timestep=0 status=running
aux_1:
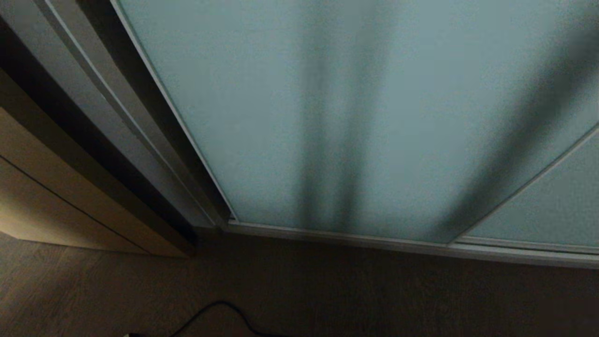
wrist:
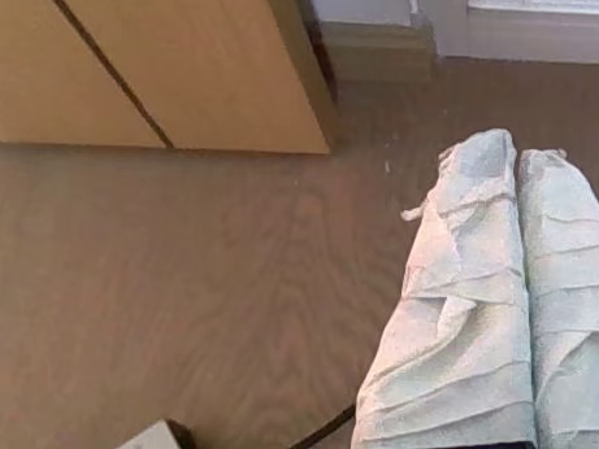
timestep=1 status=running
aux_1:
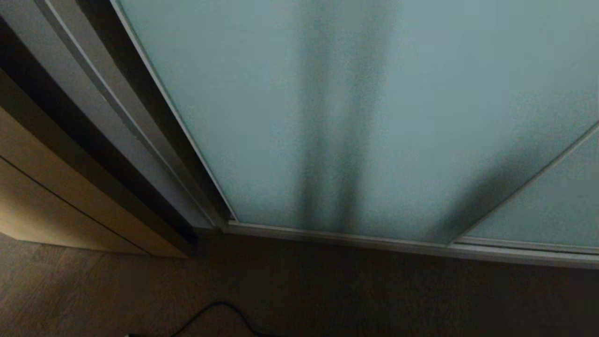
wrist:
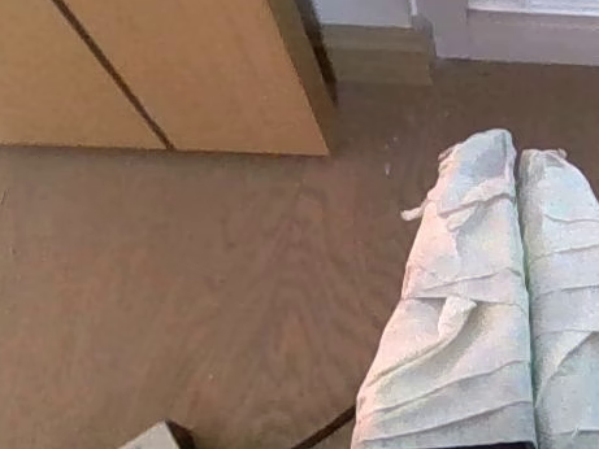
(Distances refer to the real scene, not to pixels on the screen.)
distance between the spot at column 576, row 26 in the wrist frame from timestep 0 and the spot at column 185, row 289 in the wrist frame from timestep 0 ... 17.1 inches
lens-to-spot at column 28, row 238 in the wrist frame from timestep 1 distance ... 32.7 inches
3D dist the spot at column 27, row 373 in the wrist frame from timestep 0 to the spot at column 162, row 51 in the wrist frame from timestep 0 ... 12.2 inches
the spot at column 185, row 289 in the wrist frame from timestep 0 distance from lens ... 30.5 inches
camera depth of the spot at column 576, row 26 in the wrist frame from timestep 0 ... 30.0 inches
